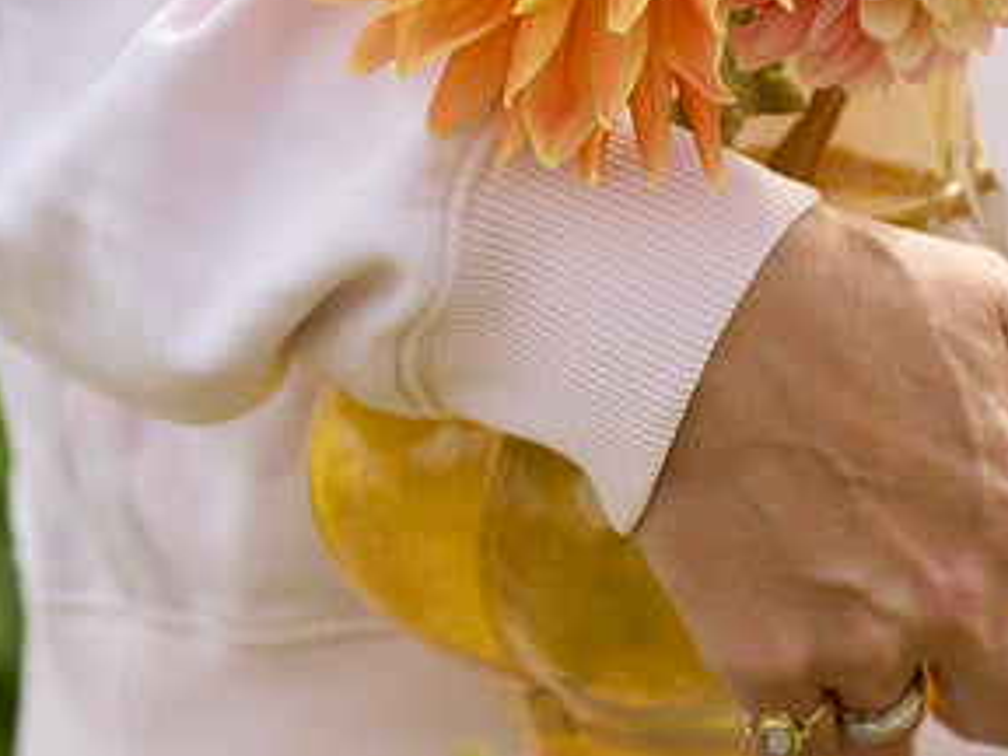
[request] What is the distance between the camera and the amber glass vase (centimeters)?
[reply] 99.4 centimeters from the camera.
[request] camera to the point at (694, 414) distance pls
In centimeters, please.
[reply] Roughly 95.3 centimeters from the viewpoint.
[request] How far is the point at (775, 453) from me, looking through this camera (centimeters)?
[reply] Close to 95.4 centimeters.
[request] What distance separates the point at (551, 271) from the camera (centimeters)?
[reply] I'd say 96.4 centimeters.
